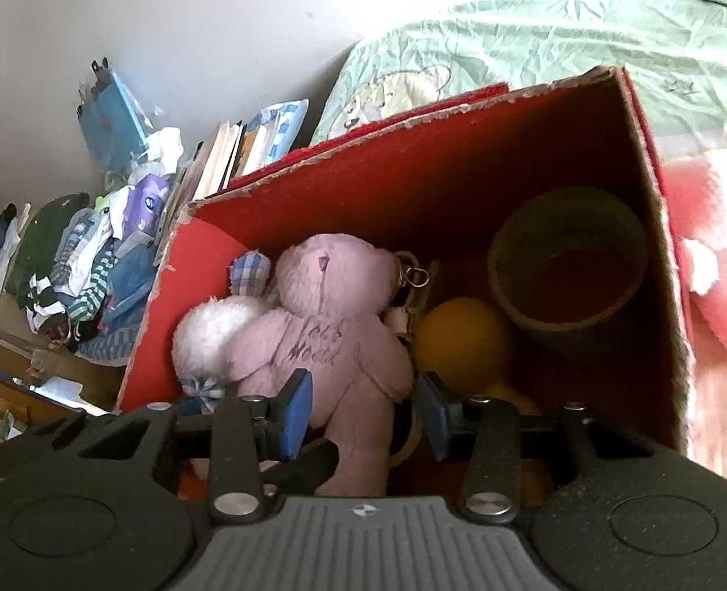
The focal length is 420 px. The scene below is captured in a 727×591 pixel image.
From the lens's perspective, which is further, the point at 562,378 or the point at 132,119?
the point at 132,119

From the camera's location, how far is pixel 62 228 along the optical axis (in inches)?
25.67

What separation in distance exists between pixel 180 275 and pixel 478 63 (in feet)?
1.120

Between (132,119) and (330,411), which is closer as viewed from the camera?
(330,411)

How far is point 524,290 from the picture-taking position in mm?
233

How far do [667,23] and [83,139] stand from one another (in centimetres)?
116.0

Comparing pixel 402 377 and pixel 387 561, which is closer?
pixel 387 561

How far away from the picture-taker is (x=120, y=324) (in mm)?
631

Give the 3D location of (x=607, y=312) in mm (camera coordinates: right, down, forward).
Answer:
(104, 8, 164)

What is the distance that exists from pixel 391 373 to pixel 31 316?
0.843 metres

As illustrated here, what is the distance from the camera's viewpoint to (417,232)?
262 millimetres

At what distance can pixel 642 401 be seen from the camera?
0.179 m

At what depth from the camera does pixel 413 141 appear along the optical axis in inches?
7.75

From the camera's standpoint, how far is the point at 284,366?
215 millimetres

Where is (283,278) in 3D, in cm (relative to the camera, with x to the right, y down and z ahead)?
(-4.3, -0.9, 23.2)

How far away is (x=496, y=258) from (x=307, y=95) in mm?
575

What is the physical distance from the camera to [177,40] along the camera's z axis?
0.584 metres
